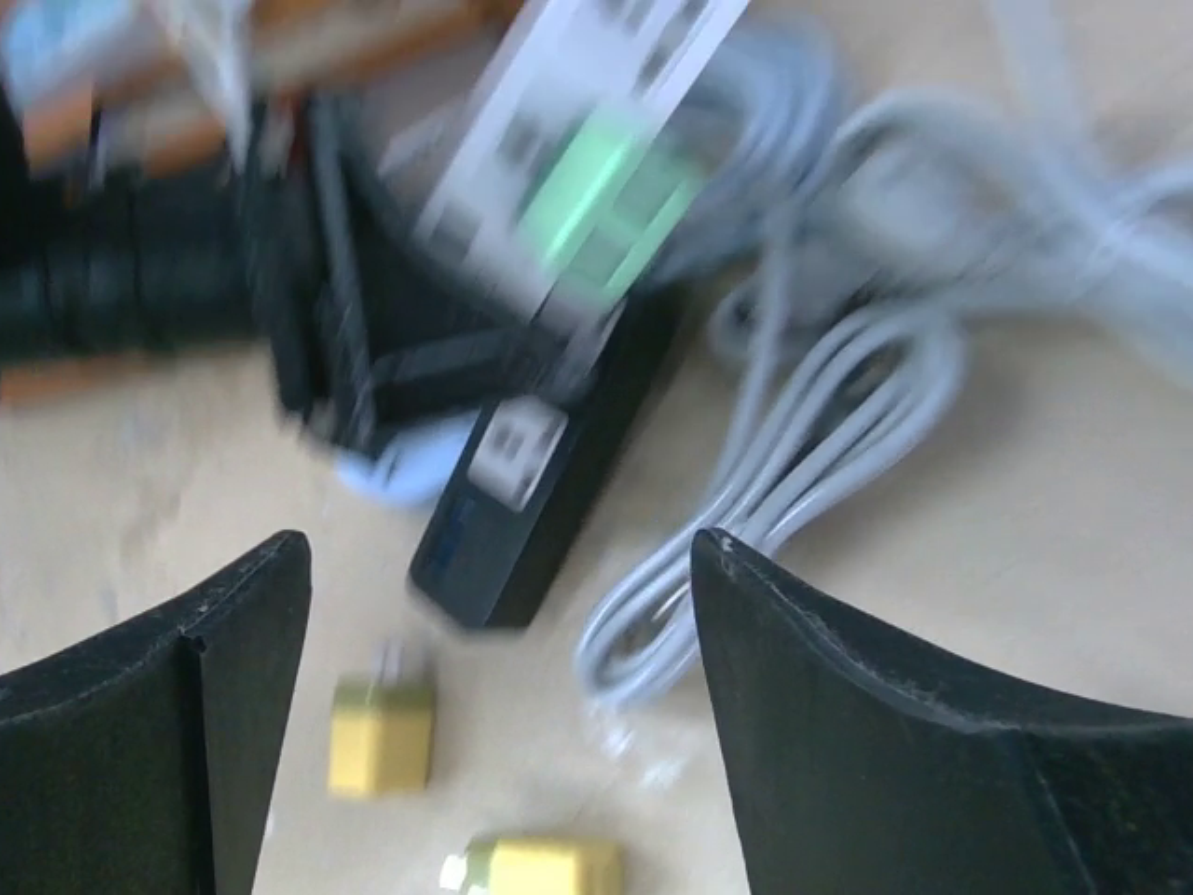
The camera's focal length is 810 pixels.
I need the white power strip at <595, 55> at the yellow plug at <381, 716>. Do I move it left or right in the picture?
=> left
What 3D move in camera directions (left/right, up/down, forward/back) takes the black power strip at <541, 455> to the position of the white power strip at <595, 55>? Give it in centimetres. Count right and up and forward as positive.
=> 1.2, 11.5, -8.5
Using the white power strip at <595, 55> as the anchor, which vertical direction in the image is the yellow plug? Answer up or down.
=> down
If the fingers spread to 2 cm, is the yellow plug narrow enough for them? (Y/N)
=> N
